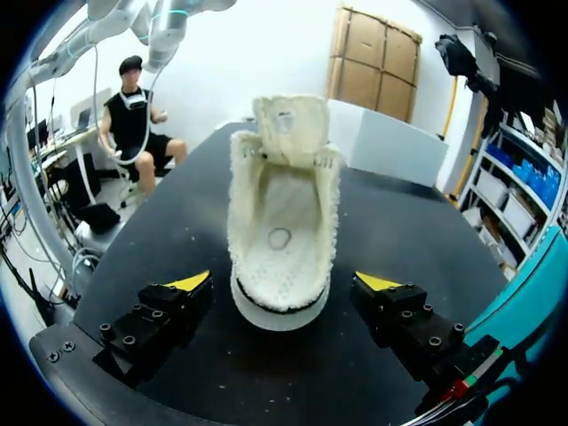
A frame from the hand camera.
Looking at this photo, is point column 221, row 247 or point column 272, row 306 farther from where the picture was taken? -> Point column 221, row 247
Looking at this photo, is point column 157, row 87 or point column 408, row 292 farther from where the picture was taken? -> Point column 157, row 87
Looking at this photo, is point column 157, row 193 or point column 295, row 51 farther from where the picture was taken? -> Point column 295, row 51
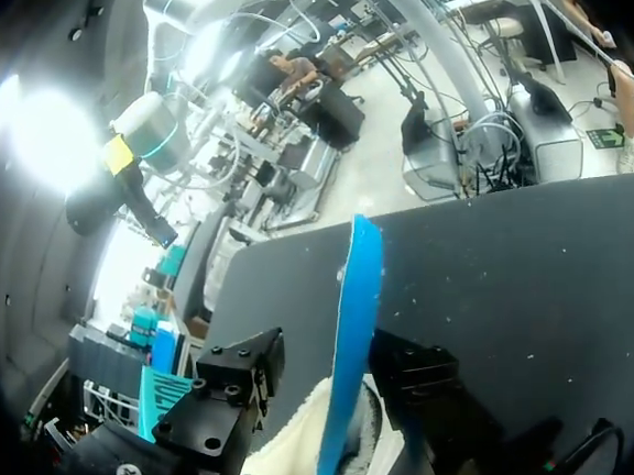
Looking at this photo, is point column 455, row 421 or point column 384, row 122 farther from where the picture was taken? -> Point column 384, row 122
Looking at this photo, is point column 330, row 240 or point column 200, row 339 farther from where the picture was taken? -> Point column 200, row 339
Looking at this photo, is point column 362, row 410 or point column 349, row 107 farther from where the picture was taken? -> Point column 349, row 107
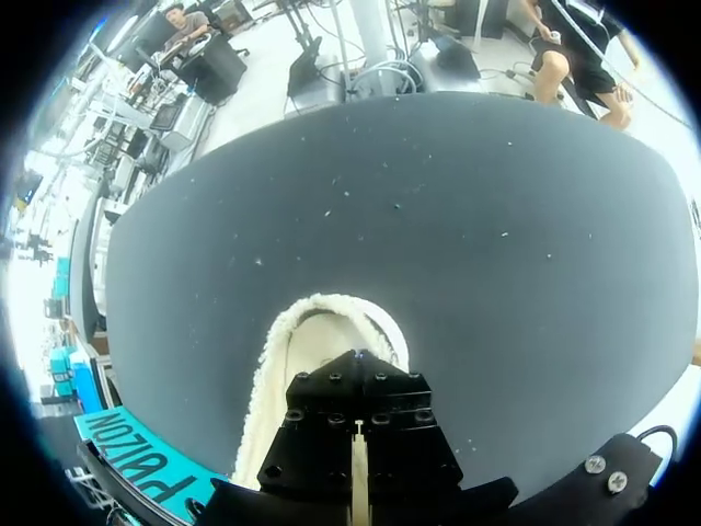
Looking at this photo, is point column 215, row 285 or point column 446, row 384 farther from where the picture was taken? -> Point column 215, row 285
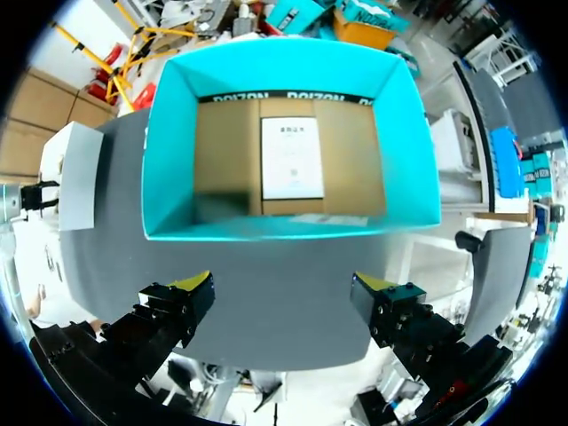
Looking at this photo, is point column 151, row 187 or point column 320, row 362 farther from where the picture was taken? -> Point column 320, row 362
